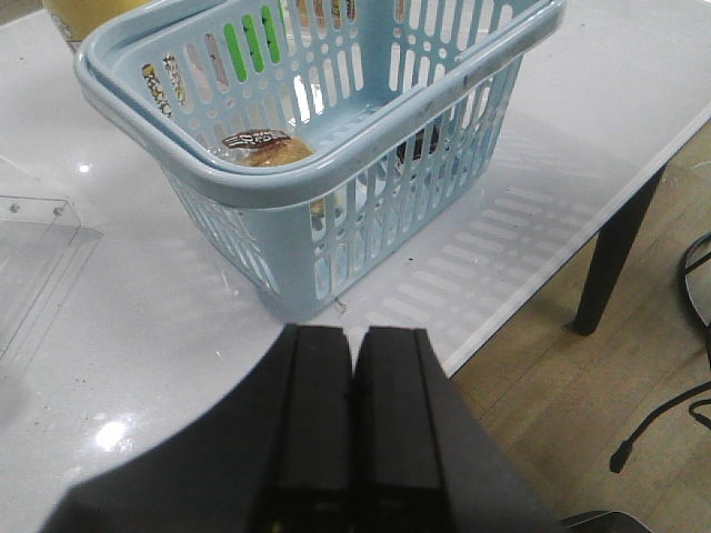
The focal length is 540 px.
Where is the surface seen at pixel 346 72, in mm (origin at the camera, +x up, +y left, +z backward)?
(178, 11, -573)

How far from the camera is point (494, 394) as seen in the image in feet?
3.899

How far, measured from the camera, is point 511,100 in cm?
61.0

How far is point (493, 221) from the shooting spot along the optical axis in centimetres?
50.0

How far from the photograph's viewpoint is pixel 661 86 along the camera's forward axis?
61.1cm

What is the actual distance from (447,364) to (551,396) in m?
0.872

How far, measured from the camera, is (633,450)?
3.598ft

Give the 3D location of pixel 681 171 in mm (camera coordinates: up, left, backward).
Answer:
(202, -932, -1575)

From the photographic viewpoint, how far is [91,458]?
1.243ft

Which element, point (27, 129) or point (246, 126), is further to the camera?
point (27, 129)

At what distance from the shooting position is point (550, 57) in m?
0.657

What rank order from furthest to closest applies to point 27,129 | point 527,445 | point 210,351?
point 527,445, point 27,129, point 210,351

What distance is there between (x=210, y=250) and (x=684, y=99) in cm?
52.4

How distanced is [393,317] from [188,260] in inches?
7.49

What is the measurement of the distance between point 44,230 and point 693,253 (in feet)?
4.717

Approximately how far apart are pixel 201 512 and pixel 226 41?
1.452 ft

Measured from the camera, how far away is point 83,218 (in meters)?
0.524

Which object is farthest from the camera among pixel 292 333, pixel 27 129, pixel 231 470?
pixel 27 129

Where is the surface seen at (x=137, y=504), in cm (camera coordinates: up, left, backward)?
(-2.9, 2.4, -6.1)

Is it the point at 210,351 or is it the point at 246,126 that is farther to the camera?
the point at 246,126

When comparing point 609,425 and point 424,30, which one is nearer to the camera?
point 424,30

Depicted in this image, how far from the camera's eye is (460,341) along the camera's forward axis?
42.5cm

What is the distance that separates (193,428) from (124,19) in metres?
0.386
